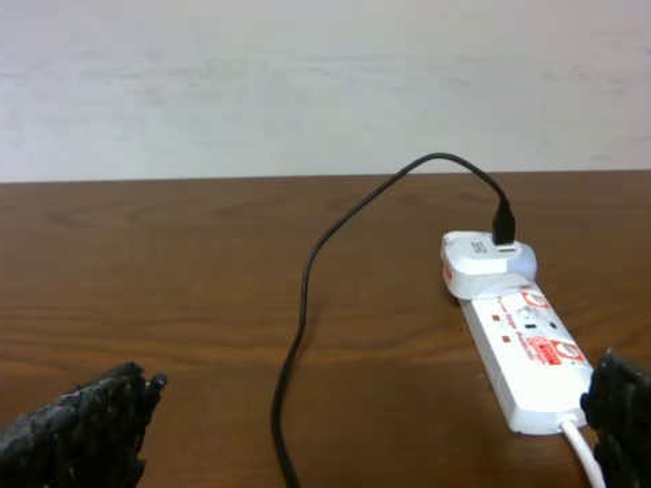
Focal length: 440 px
Query: Guess how far pixel (52, 354) is from the lens.
1: 1437 mm 2: 712 mm 3: 174 mm 4: 352 mm
Result: 4: 352 mm
Query: How far is pixel (52, 354) to pixel (537, 27)?
1: 1235 mm 2: 2504 mm 3: 609 mm
Result: 3: 609 mm
Query: Pixel (468, 405) and pixel (133, 194): which of them is farther from the lens?
1: pixel (468, 405) 2: pixel (133, 194)
Result: 2: pixel (133, 194)
Query: Compute the depth of pixel (537, 27) in camera coordinates.
1: 933 mm 2: 517 mm
Result: 2: 517 mm
